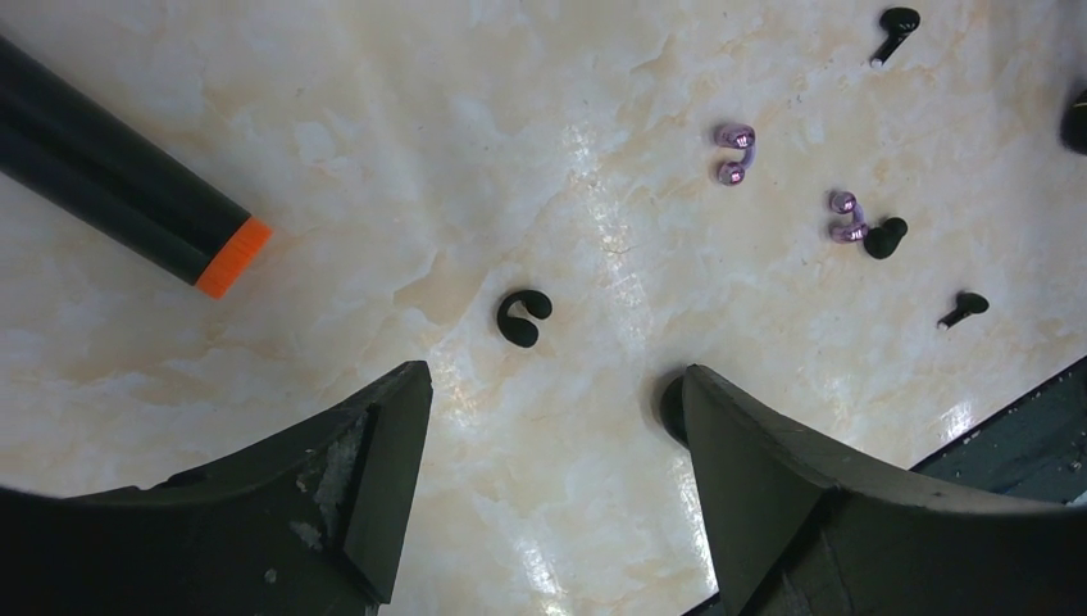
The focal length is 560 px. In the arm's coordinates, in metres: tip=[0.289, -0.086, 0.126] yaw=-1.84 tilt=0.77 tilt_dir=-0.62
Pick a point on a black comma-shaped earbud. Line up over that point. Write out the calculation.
Black comma-shaped earbud: at (518, 330)
Where the gripper would land: (474, 313)
Gap right in the image ≈ 0.019 m
Gap up in the image ≈ -0.007 m
Image right, in the arm's axes = (cos(yaw), sin(yaw)) = (cos(-1.84), sin(-1.84)) = (-0.266, -0.964)
Image up, in the arm's axes = (-sin(yaw), cos(yaw)) = (0.964, -0.266)
Move = gap right × image right + gap up × image up = 0.019 × (-0.266, -0.964) + (-0.007) × (0.964, -0.266) = (-0.012, -0.016) m
Target = tip + move = (0.289, -0.086) + (-0.012, -0.016) = (0.277, -0.102) m
Distance to move = √((-0.012)² + (-0.016)²) = 0.02000 m
Lined up before moving (within 0.02 m)? 0.02000 ≥ 0.02, so no
